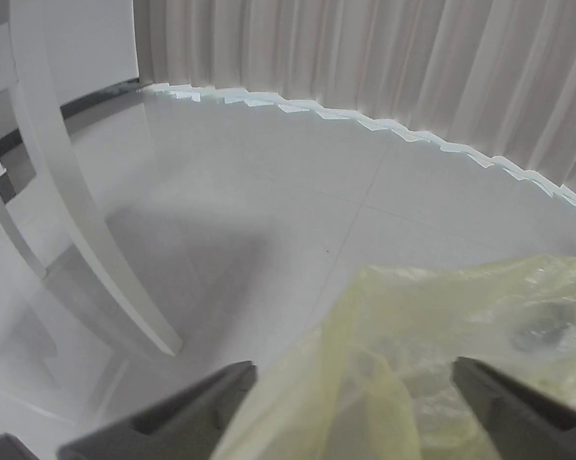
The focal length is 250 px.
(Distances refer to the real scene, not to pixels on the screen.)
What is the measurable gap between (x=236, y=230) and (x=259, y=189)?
0.527 feet

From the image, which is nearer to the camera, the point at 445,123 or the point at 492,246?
the point at 492,246

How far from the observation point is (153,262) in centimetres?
46.3

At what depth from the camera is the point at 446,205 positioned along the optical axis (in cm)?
61.0

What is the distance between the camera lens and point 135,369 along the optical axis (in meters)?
0.314

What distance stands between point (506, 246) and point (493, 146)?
66.1 cm

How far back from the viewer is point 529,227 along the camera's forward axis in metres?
0.552

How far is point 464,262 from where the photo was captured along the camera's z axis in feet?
1.482

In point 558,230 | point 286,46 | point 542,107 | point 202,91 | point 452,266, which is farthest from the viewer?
point 202,91

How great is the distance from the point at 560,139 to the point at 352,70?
3.274 feet

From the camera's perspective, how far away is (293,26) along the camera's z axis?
38.51 inches

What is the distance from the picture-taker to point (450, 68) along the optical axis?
793 mm

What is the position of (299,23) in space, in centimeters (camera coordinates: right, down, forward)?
(0.4, -93.7, 96.6)

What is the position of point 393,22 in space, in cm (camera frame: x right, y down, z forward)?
(38.0, -86.1, 79.2)

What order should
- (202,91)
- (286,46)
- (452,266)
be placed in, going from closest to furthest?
(452,266)
(286,46)
(202,91)

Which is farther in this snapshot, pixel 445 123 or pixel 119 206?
pixel 445 123

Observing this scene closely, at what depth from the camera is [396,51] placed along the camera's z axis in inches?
33.94

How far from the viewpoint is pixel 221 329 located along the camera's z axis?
0.365m

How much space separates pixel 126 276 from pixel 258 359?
0.667 feet

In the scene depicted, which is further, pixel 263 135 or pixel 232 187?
pixel 263 135

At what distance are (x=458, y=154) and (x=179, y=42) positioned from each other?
1.650 m

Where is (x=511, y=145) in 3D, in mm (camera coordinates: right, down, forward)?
(974, -399, 818)

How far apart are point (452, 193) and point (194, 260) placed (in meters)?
0.720
